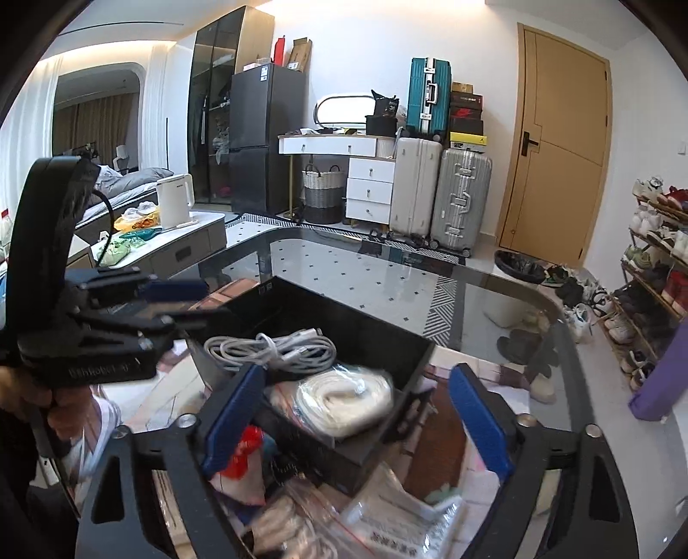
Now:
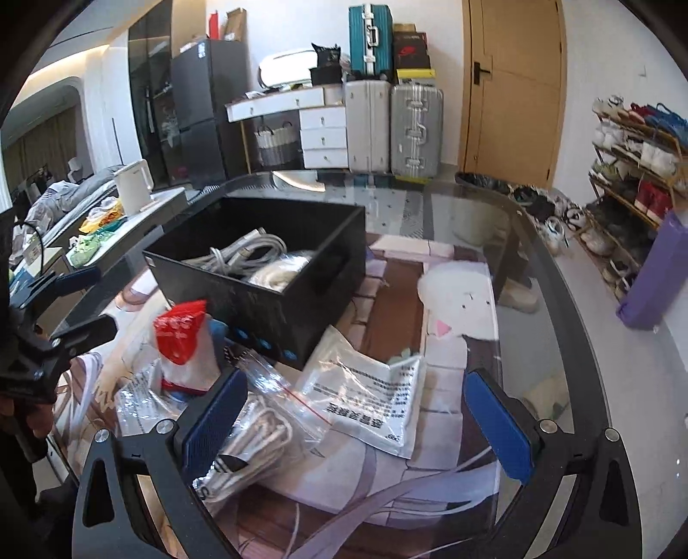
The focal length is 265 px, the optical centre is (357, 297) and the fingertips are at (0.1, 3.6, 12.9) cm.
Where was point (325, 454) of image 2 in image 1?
out of view
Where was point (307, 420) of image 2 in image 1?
[351, 547]
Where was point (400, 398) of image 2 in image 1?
[436, 533]
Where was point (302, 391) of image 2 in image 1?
[349, 520]
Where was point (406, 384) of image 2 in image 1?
[443, 522]
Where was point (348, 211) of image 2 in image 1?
[420, 350]
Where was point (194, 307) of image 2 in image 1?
[248, 434]
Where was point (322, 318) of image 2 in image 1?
[379, 457]
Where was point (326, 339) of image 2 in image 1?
[377, 476]
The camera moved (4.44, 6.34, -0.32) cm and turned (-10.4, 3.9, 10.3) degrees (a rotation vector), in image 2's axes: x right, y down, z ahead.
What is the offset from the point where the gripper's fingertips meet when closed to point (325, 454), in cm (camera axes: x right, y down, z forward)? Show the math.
In image 1: out of view, so can't triangulate
Estimated depth ≈ 13.7 cm
Right of the camera ≈ -1.9 cm
Down from the camera ≈ 9.3 cm
Offset = (right, down, depth) − fingertips = (-1.9, 9.3, 13.7) − (0.1, 3.6, 12.9) = (-2.0, 5.7, 0.8) cm
If I closed now, would that point be between the fingertips? no
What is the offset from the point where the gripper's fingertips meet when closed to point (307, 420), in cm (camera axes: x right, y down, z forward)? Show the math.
In image 1: (351, 547)
Lens distortion: too large to triangulate
Estimated depth ≈ 14.6 cm
Right of the camera ≈ -3.0 cm
Down from the camera ≈ 7.5 cm
Offset = (right, down, depth) − fingertips = (-3.0, 7.5, 14.6) − (0.1, 3.6, 12.9) = (-3.1, 3.9, 1.7) cm
If I closed now, would that point be between the fingertips? no
